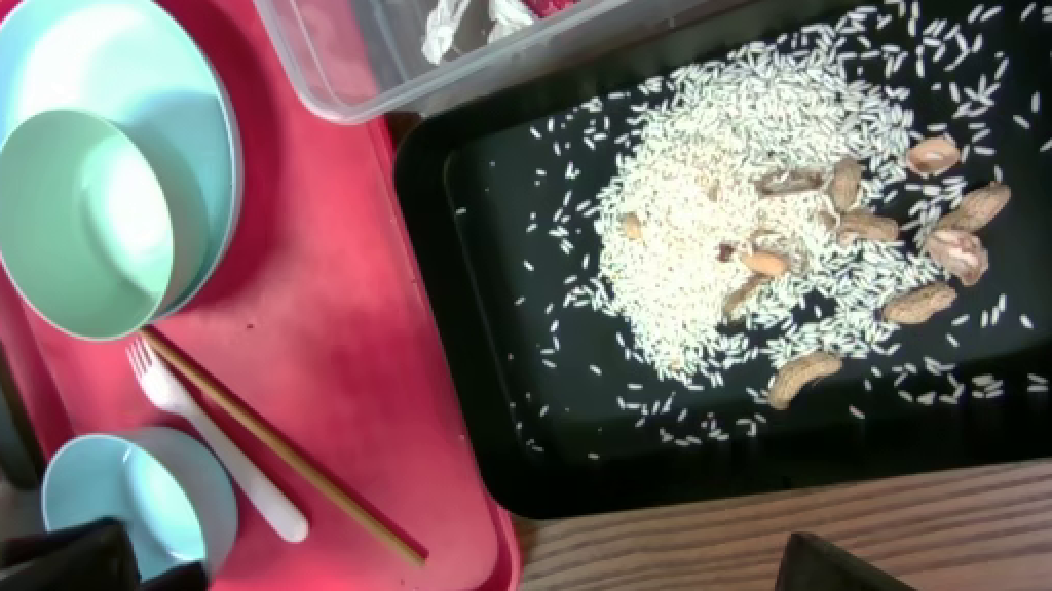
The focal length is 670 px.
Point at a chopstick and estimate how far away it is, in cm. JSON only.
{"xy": [185, 368], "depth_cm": 38.9}
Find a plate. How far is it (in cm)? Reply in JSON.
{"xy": [89, 52], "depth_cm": 36.6}
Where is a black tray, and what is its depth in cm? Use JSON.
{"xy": [570, 460], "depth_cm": 33.3}
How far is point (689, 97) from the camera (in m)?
0.280
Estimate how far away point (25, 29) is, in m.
0.364
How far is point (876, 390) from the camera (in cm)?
28.3
